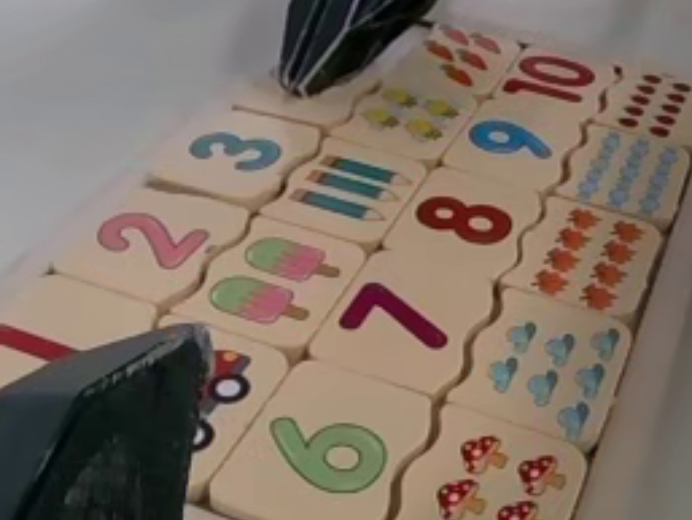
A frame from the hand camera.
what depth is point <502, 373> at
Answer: ~19.9 centimeters
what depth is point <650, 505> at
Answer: ~17.8 centimeters
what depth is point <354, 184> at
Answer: ~24.8 centimeters
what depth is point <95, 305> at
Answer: ~21.1 centimeters
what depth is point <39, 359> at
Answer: ~19.7 centimeters
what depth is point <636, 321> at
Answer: ~21.7 centimeters
